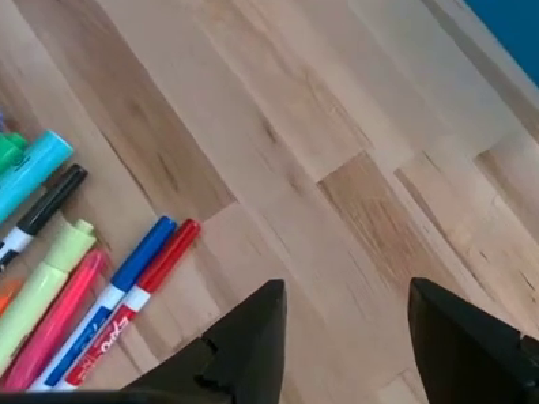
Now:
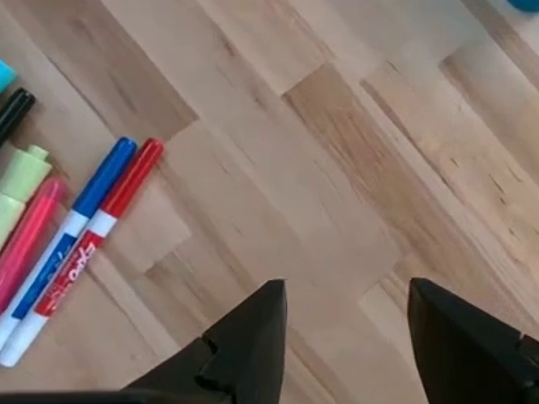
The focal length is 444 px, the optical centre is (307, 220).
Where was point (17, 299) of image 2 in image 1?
[51, 367]
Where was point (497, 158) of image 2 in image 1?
[530, 255]
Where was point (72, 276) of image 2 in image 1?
[104, 348]
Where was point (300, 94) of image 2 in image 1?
[335, 182]
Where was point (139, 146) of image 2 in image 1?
[178, 225]
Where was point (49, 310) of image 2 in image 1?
[79, 380]
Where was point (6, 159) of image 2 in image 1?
[55, 230]
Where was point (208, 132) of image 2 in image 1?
[245, 214]
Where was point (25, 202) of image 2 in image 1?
[68, 272]
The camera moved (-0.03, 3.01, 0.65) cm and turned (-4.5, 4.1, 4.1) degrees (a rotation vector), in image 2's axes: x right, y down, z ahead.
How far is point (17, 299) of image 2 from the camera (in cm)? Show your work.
Match in image 1: (51, 367)
Lens distortion: small
Without the rotation = (51, 367) rotated by (4.5, -4.1, -4.1) degrees = (24, 354)
Shift in y = 354 − 299 = 55 px
Pixels from centre = 354 − 220 = 134 px
Depth = (focal length × move down − pixels from centre × move ahead) ÷ shift = (444 × 3.01 − 134 × 0.65) ÷ 55 = (1336.44 − 87.1) ÷ 55 = 1249.34 ÷ 55 = 22.7 cm
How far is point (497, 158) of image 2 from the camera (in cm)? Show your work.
Match in image 1: (530, 255)
Lens distortion: small
Without the rotation = (530, 255) rotated by (4.5, -4.1, -4.1) degrees = (492, 205)
Shift in y = 205 − 158 = 47 px
Pixels from centre = 205 − 220 = -15 px
Depth = (focal length × move down − pixels from centre × move ahead) ÷ shift = (444 × 3.01 − (-15) × 0.65) ÷ 47 = (1336.44 − (-9.75)) ÷ 47 = 1346.19 ÷ 47 = 28.6 cm
